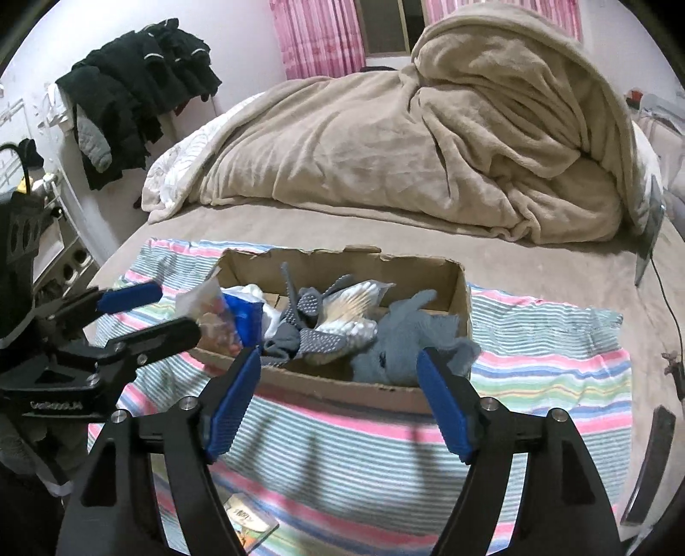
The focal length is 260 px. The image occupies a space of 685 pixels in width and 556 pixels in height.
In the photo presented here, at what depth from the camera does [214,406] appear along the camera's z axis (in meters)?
0.073

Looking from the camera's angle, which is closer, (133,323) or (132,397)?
(132,397)

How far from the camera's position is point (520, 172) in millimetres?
307

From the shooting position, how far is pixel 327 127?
414mm

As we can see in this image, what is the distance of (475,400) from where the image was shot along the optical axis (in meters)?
0.076

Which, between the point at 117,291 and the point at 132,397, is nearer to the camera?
the point at 117,291

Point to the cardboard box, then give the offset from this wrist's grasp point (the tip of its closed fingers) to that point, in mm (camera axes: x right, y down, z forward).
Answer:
[342,387], offset (2, 33, 33)

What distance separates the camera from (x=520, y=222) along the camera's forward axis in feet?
1.094

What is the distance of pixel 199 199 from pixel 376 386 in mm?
649

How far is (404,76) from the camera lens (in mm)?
458

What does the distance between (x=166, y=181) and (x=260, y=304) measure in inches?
26.49

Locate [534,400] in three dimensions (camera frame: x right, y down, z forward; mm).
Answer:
(173, 105, 166)

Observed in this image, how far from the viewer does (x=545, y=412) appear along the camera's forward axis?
152mm

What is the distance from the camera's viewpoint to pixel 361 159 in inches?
15.45

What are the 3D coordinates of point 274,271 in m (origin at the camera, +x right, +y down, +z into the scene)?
(-0.070, -0.010, 0.286)

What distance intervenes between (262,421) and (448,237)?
1.172ft

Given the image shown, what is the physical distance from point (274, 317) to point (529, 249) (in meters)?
0.388

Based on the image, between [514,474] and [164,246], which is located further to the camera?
[164,246]

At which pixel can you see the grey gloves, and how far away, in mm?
(394,342), 182 mm
